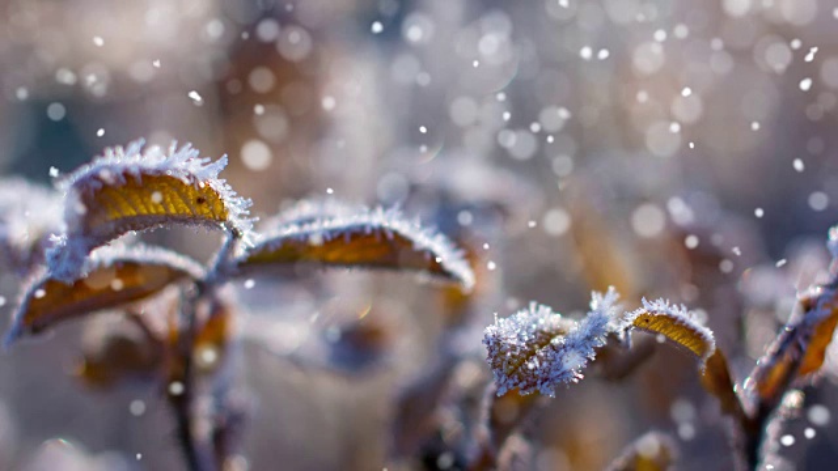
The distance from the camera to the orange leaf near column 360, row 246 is 22 centimetres.
